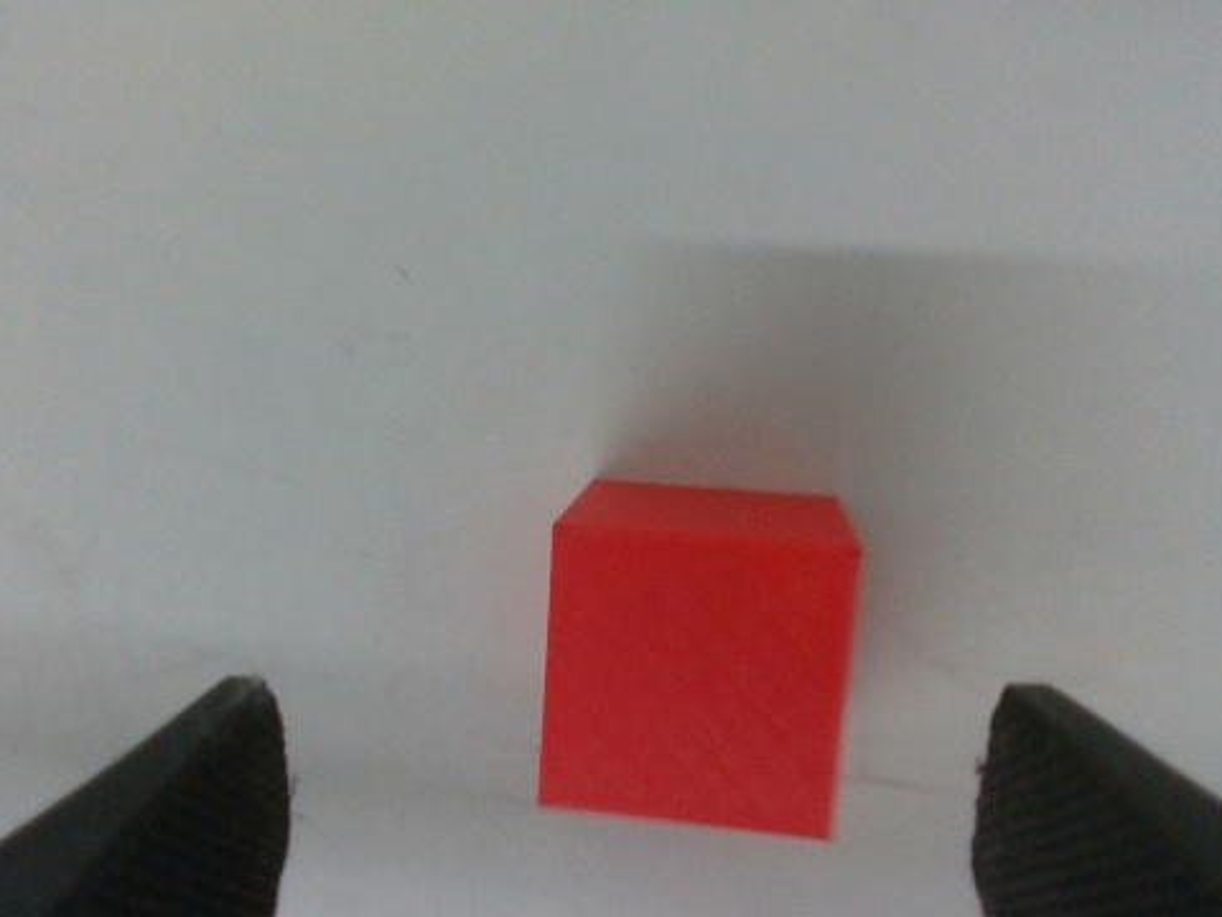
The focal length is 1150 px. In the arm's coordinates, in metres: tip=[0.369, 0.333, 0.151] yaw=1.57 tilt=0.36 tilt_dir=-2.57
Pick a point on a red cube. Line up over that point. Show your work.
Red cube: at (701, 574)
Going straight down, the gripper lands at: (691, 637)
Offset right in the image: about 0.002 m
Offset up in the image: about 0.010 m
Image right, in the arm's axes = (cos(yaw), sin(yaw)) = (cos(1.57), sin(1.57)) = (0.001, 1.000)
Image up, in the arm's axes = (-sin(yaw), cos(yaw)) = (-1.000, 0.001)
Move = offset right * image right + offset up * image up = 0.002 * (0.001, 1.000) + 0.010 * (-1.000, 0.001) = (-0.010, 0.002) m
Goal = tip + move = (0.369, 0.333) + (-0.010, 0.002) = (0.359, 0.335) m
Distance to move = sqrt((-0.010)^2 + 0.002^2) = 0.010 m
Lined up before moving (within 0.02 m)? 0.010 < 0.02, so yes
